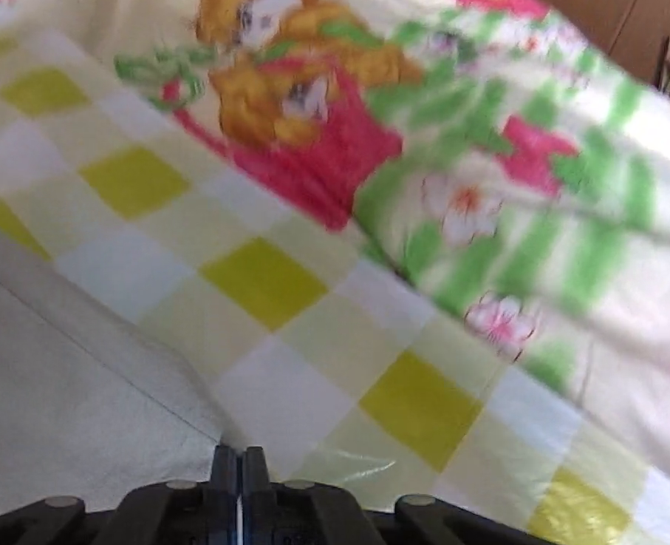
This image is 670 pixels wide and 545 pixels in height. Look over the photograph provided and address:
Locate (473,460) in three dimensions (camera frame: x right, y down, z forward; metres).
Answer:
(0.076, 0.096, 0.274)

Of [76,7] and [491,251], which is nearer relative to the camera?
[491,251]

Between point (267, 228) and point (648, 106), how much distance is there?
0.599 meters

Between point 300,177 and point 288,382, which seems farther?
point 300,177

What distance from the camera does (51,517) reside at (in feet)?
0.230

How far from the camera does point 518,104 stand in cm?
57.5

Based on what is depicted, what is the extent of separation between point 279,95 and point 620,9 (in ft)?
5.569

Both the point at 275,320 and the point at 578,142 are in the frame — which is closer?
the point at 275,320

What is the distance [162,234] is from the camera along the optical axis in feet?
1.035

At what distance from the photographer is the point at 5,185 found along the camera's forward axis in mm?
288

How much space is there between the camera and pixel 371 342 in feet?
1.006

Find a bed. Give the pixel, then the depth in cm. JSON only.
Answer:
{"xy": [169, 187], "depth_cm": 34.3}

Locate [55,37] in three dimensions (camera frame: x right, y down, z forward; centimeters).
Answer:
(-23.6, -21.6, 41.1)

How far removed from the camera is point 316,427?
26.0cm

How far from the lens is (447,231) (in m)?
0.368

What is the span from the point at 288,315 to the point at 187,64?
0.300m

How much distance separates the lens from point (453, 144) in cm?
44.0

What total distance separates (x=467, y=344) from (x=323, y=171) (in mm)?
157
